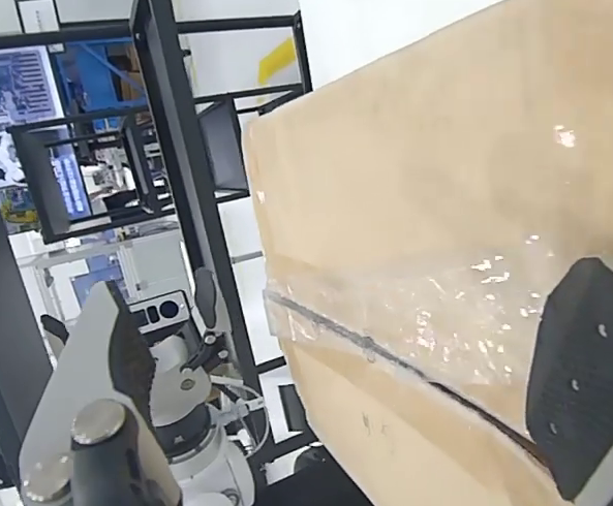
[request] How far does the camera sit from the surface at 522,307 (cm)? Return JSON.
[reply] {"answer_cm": 12.8}
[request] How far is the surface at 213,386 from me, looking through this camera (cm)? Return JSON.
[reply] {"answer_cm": 45.1}
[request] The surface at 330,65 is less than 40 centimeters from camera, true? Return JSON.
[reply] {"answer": false}
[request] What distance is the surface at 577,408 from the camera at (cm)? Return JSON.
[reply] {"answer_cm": 8.7}
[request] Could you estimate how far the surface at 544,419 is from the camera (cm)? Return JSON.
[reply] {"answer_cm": 9.6}
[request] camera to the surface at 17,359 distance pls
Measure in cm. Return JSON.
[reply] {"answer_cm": 80.0}
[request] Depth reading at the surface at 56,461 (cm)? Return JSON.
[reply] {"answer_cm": 8.2}
